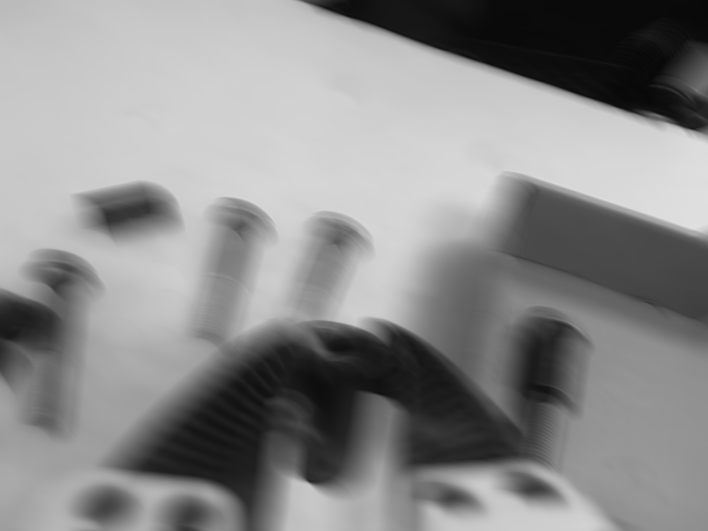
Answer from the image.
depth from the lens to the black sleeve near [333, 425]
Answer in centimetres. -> 12.3 centimetres
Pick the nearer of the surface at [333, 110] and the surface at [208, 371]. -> the surface at [208, 371]
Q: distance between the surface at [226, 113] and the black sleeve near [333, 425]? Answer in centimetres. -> 27.9 centimetres
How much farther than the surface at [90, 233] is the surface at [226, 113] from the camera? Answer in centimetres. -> 8.3 centimetres
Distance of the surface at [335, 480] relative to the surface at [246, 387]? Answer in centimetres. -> 4.3 centimetres
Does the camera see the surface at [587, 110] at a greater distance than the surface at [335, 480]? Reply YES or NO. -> YES
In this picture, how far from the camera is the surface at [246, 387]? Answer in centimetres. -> 10.6 centimetres
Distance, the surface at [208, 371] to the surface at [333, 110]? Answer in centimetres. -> 22.2 centimetres
